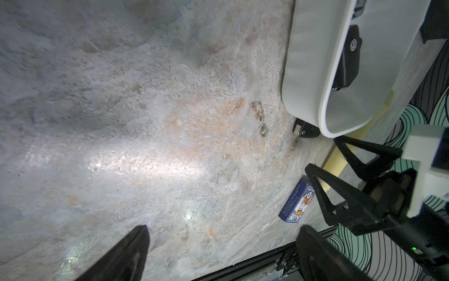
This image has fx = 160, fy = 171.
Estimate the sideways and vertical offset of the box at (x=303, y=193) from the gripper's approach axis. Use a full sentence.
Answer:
In the gripper's frame, pointing the fingers straight at the box at (x=303, y=193) calls for a shift of 6.4 inches to the right and 5.5 inches down.
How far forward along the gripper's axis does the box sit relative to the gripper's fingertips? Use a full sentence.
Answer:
The box lies ahead of the gripper tips, along the gripper axis, by 7.0 inches.
